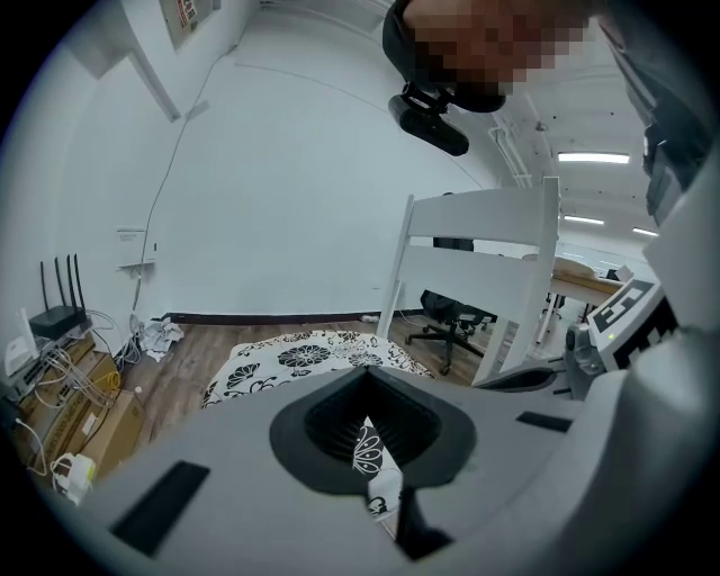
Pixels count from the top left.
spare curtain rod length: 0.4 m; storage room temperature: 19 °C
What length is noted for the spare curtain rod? 0.4 m
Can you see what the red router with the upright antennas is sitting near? The router with the upright antennas is black, not red, and it sits near a tangle of cables and cardboard boxes.
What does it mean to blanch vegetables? Boil them briefly, then cool in ice water
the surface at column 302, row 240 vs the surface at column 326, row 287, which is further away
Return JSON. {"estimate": "surface at column 326, row 287"}
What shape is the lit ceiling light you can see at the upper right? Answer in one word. Rectangular
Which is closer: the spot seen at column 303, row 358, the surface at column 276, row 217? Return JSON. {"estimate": "spot seen at column 303, row 358"}
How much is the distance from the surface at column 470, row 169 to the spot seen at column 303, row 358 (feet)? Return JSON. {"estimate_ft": 9.5}
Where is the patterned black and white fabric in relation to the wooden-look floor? The patterned fabric is spread out above the wooden-look floor, in front of the white wall.
